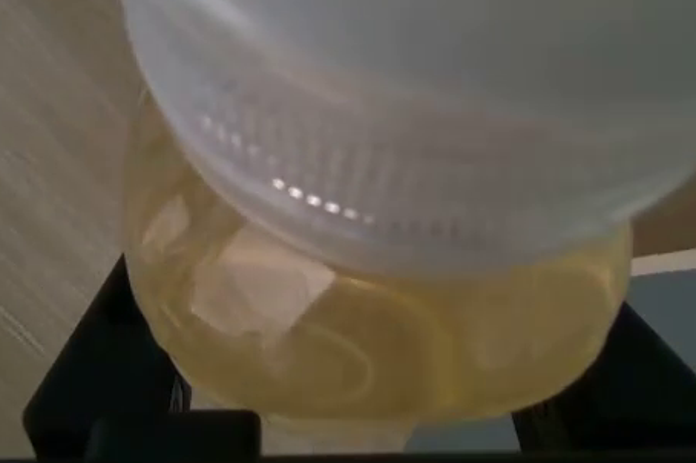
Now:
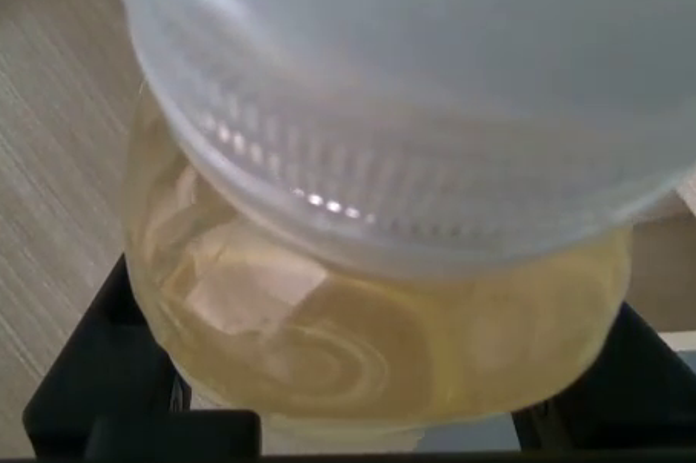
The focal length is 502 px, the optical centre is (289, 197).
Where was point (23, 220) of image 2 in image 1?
[4, 197]
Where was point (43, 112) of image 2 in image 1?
[10, 82]
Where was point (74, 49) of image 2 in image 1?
[35, 11]
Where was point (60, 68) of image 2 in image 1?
[22, 32]
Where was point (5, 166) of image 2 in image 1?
out of view
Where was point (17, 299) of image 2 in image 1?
[8, 280]
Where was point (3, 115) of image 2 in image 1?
out of view
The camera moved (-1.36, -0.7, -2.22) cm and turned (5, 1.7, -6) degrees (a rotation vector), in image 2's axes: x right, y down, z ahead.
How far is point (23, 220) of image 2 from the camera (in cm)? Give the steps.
Same point in image 1: (4, 197)
Lens distortion: small
Without the rotation = (4, 197) rotated by (-5, -1.7, 6) degrees = (-17, 210)
Disparity in x = -17 - 23 = -40 px
Pixels from centre = -17 - 289 = -306 px
Depth = (focal length * move right - pixels from centre * move ahead) / disparity = (502 * (-1.36) - (-306) * (-2.22)) / (-40) = (-682.72 - 679.32) / (-40) = -1362.04 / (-40) = 34.1 cm
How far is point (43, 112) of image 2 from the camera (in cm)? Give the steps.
Same point in image 1: (10, 82)
Lens distortion: small
Without the rotation = (10, 82) rotated by (-5, -1.7, 6) degrees = (7, 97)
Disparity in x = 7 - 43 = -36 px
Pixels from centre = 7 - 289 = -282 px
Depth = (focal length * move right - pixels from centre * move ahead) / disparity = (502 * (-1.36) - (-282) * (-2.22)) / (-36) = (-682.72 - 626.04) / (-36) = -1308.76 / (-36) = 36.4 cm
